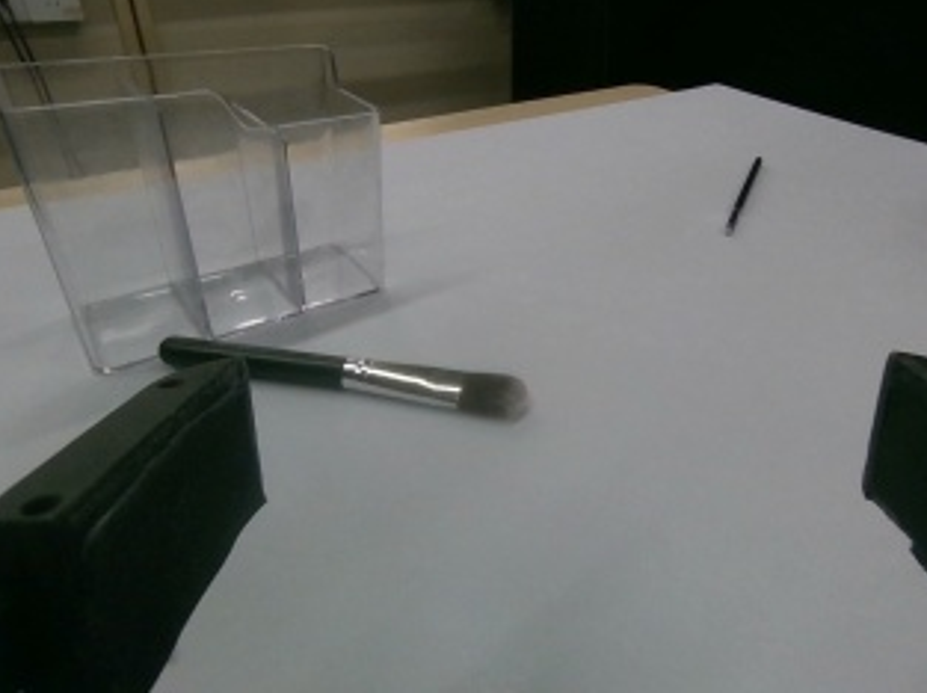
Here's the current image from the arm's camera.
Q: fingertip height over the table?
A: 92 mm
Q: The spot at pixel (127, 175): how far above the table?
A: 75 mm
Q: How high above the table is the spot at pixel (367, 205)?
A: 45 mm
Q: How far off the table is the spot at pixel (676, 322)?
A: 0 mm
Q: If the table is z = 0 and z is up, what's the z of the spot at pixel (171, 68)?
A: 94 mm
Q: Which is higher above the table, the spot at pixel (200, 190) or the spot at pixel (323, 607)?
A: the spot at pixel (200, 190)
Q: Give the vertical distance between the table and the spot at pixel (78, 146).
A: 86 mm
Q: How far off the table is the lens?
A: 162 mm
